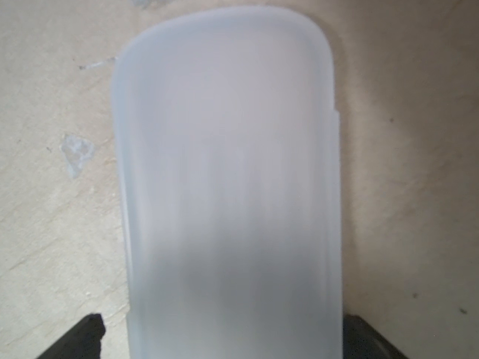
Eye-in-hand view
Q1. In this image, is the frosted case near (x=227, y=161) less than 100 millimetres from the tips of the fingers?
A1. Yes.

